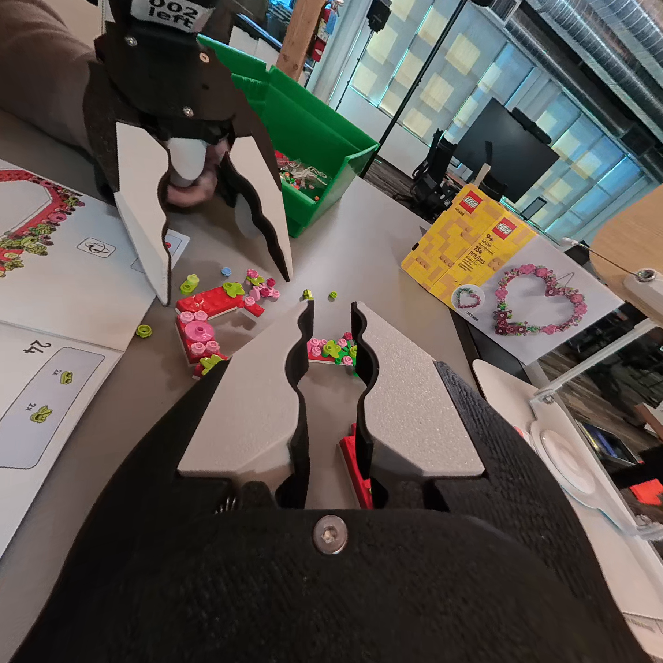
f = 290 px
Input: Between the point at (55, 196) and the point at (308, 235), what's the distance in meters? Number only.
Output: 0.23
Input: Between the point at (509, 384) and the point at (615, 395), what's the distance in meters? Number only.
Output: 4.28
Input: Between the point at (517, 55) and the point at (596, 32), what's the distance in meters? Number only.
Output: 1.68
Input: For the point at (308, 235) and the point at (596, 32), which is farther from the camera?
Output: point at (596, 32)
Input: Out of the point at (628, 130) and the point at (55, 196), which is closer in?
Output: point at (55, 196)
